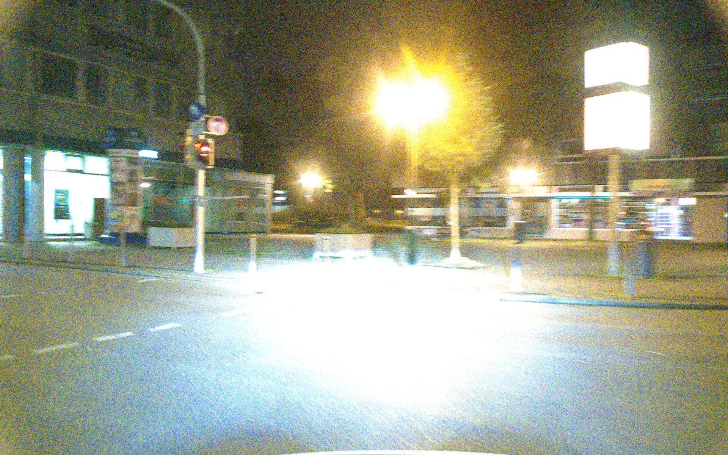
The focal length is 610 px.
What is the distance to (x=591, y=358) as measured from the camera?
6592 millimetres

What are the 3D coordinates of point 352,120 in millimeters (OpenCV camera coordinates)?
(-1054, -6076, 37921)

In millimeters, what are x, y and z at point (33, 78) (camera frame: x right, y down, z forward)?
(-12808, -5268, 23330)

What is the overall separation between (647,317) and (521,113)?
30.3m

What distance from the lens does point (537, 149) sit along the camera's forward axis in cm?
3158

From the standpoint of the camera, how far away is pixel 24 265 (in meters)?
15.5

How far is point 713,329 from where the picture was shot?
8381 millimetres

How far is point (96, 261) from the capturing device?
1582 centimetres

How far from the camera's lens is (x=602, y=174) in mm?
35521

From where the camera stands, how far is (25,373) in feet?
18.7

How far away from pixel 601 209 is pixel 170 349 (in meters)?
33.9

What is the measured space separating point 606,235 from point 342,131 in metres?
16.7

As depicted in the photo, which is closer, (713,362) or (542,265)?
(713,362)

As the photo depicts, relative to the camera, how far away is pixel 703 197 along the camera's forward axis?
33.9 m

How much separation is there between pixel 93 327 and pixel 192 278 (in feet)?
17.1

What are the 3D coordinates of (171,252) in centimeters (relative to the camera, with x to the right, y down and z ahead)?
(-631, 87, 1950)

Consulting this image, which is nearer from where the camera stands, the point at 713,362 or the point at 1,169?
the point at 713,362

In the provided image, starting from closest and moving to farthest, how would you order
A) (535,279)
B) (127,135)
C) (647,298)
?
(647,298), (535,279), (127,135)

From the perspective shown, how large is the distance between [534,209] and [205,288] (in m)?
31.0

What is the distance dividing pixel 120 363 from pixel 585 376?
15.1 feet

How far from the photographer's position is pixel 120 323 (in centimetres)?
806

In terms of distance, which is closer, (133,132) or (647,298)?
(647,298)

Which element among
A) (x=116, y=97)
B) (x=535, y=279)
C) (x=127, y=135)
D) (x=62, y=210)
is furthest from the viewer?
(x=116, y=97)
